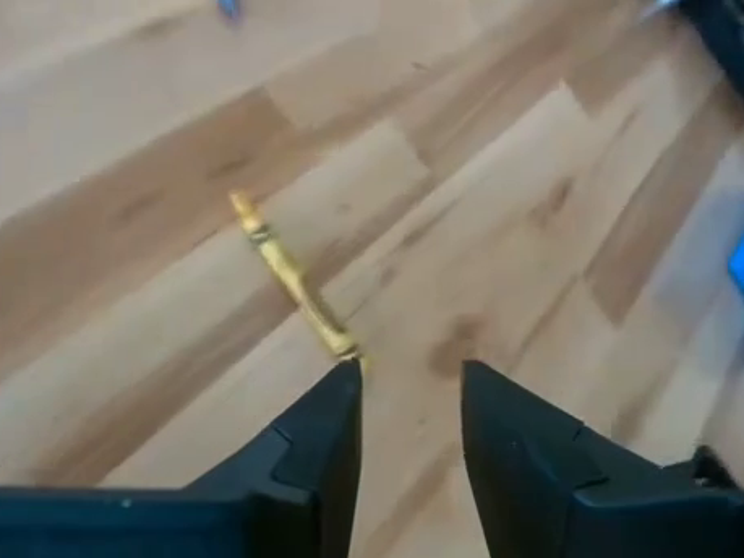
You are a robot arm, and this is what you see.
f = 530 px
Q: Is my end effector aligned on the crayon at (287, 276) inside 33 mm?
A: No
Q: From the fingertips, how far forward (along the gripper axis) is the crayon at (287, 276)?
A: Around 109 mm
